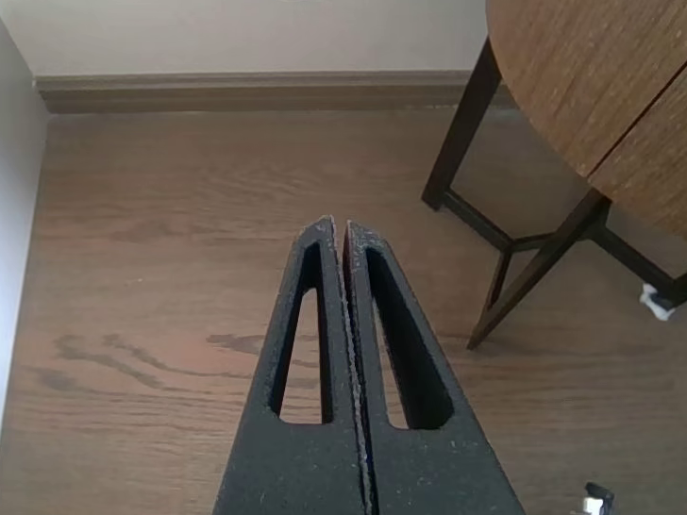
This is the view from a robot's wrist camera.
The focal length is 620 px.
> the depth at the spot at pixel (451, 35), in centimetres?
88.6 centimetres.
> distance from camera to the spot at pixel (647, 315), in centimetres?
90.9 centimetres.
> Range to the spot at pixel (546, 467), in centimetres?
81.2 centimetres.
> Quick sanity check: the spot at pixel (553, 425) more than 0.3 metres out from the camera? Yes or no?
Yes.
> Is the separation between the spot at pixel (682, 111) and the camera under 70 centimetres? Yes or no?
Yes.
